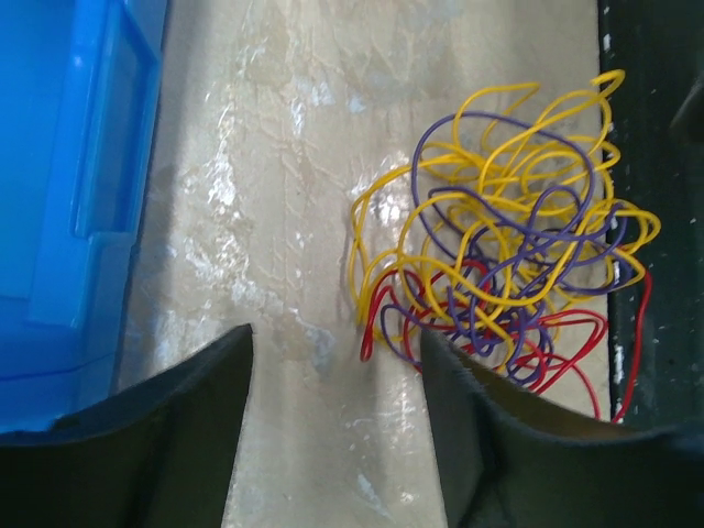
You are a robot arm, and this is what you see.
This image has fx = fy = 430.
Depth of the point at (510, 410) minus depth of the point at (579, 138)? -0.126 m.
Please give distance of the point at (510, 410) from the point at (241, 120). 0.163 m.
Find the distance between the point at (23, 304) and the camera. 0.163 m.
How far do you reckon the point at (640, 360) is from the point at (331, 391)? 0.151 m.
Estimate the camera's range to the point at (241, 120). 0.188 m.
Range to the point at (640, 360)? 0.207 m.
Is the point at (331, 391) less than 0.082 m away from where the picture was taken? No.
